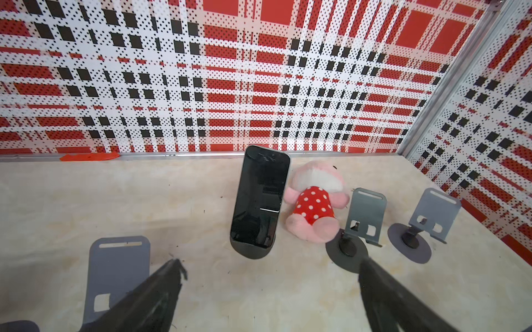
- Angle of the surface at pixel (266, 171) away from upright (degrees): 28
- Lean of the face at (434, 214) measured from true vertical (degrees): 41
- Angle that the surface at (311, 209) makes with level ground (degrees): 24
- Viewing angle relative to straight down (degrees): 52
